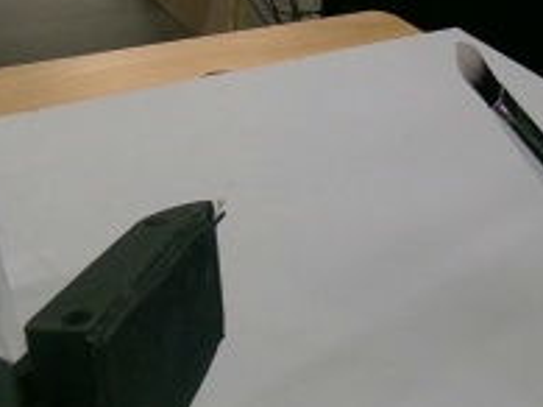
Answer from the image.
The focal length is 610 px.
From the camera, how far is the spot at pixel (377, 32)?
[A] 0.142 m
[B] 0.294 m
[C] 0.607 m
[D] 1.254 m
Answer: C
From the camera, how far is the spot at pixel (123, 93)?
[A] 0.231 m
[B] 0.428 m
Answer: B
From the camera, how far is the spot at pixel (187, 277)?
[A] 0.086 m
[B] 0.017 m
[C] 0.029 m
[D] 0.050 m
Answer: A
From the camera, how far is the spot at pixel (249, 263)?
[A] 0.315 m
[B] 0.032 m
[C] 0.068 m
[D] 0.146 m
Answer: A
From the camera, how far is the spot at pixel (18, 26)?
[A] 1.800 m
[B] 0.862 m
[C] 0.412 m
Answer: A
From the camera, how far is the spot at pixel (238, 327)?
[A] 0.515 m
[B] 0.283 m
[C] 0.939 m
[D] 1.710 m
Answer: B
